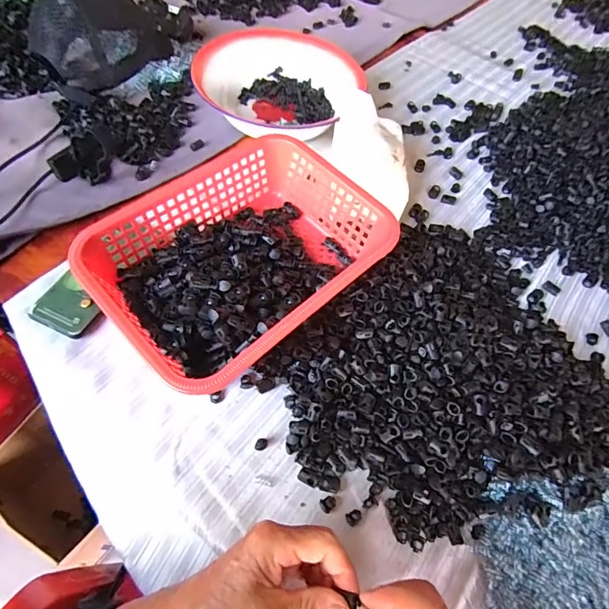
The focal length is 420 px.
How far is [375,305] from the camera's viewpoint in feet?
1.478

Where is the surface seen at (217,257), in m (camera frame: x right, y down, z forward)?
(-0.097, -0.053, 0.465)

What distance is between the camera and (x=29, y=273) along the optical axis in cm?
48.5

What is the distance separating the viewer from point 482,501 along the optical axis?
0.378m

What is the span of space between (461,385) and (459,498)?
10.3 centimetres

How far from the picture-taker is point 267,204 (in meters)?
0.562

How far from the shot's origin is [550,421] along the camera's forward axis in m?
0.387

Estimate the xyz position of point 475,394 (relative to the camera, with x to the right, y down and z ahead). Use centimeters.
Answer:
(16.4, 8.6, 40.0)

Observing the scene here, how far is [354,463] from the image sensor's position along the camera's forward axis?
39.5 centimetres

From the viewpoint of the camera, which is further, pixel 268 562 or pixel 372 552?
pixel 372 552

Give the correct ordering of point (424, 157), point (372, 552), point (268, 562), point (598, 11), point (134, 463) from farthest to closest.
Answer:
point (598, 11) → point (424, 157) → point (134, 463) → point (372, 552) → point (268, 562)

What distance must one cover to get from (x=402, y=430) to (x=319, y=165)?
318 millimetres

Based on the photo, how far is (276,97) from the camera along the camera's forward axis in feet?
2.227

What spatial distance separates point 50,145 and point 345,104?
1.381 feet

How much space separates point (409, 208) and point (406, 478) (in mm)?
358

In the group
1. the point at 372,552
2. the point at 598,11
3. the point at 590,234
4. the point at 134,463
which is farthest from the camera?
the point at 598,11

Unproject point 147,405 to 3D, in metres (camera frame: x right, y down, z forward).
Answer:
(-0.157, 0.101, 0.418)

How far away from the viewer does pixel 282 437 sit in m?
0.414

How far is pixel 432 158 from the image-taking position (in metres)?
0.638

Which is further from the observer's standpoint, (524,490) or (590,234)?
(590,234)

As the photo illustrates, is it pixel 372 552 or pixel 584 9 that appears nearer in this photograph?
pixel 372 552

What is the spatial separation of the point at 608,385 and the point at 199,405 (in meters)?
0.438

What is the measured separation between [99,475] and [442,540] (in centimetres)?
33.5
